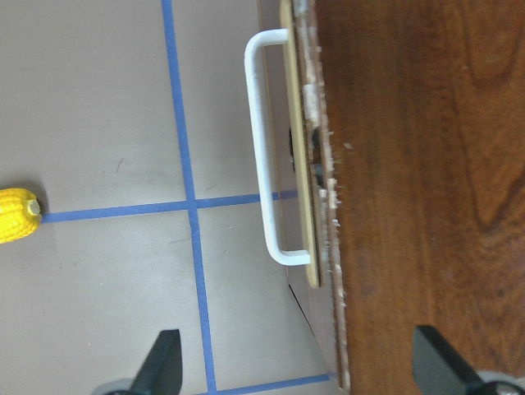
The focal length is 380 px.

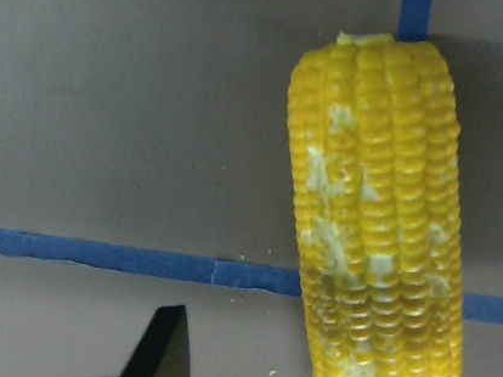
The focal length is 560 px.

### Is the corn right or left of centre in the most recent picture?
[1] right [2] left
1

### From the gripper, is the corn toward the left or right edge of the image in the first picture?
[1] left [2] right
1

